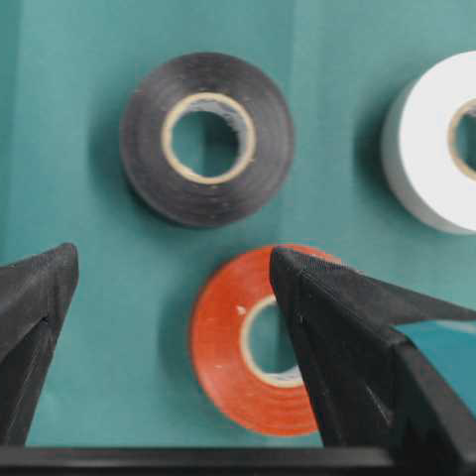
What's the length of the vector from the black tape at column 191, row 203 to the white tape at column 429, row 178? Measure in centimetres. 9.8 centimetres
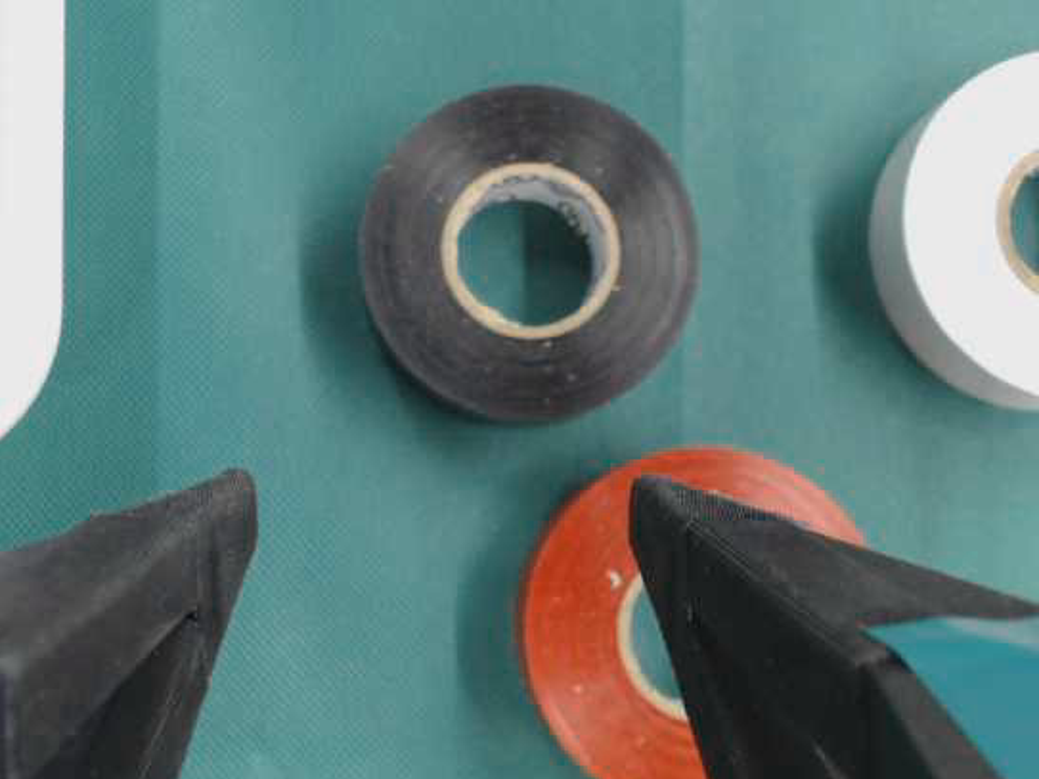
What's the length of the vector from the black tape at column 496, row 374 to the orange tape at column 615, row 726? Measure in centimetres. 7.4 centimetres
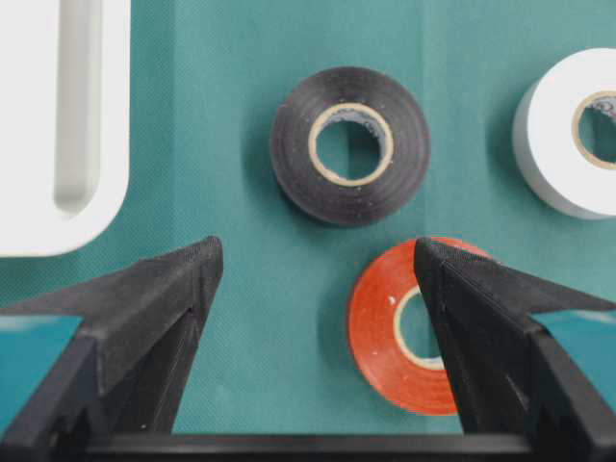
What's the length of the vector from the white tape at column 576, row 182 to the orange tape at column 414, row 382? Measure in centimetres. 11.2 centimetres
